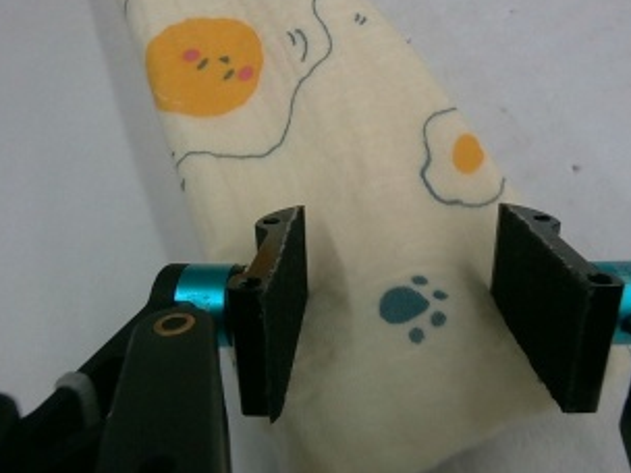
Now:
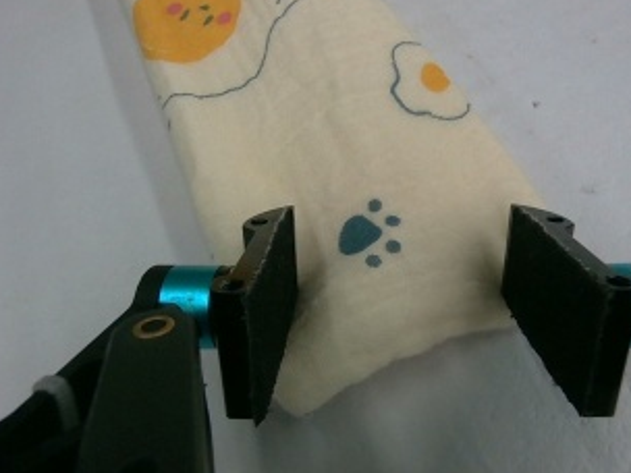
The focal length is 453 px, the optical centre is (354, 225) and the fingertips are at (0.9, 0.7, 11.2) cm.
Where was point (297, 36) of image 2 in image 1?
[324, 102]
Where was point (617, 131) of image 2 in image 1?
out of view
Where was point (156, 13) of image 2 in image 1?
[172, 58]
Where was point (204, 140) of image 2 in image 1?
[219, 205]
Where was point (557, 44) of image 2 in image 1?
[600, 96]
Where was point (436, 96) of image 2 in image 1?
[468, 178]
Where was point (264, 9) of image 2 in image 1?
[288, 67]
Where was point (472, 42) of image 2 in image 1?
[506, 92]
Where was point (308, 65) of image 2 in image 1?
[335, 137]
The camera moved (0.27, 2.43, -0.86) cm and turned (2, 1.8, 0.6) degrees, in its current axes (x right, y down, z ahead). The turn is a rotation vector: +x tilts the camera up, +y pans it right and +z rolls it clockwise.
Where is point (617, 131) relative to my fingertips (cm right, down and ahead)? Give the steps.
Same point in image 1: out of view, so can't triangulate
Depth ~ 13.0 cm
Right of the camera = (x - centre x) * depth / focal length = (617 - 354) * 13.0 / 453 = 7.5 cm
Down from the camera = (y - centre y) * depth / focal length = (131 - 225) * 13.0 / 453 = -2.7 cm
From the fingertips = (right, down, depth) - fingertips = (7.5, -2.7, 13.0) - (0.9, 0.7, 11.2) = (6.6, -3.4, 1.8) cm
Between the fingers? no
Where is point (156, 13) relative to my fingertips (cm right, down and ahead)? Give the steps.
Same point in image 1: (172, 58)
Lens distortion: small
Without the rotation = (172, 58) rotated by (-2, -1.8, -0.6) degrees = (156, 76)
Disparity in y = 76 - 13 = 63 px
Pixels from centre = 76 - 225 = -149 px
Depth = (focal length * move down - pixels from centre * move ahead) / disparity = (453 * 2.43 - (-149) * (-0.86)) / 63 = (1100.79 - 128.14) / 63 = 972.65 / 63 = 15.4 cm
Right of the camera = (x - centre x) * depth / focal length = (156 - 354) * 15.4 / 453 = -6.7 cm
Down from the camera = (y - centre y) * depth / focal length = (13 - 225) * 15.4 / 453 = -7.2 cm
From the fingertips = (right, down, depth) - fingertips = (-6.7, -7.2, 15.4) - (0.9, 0.7, 11.2) = (-7.6, -7.9, 4.2) cm
Between the fingers? no
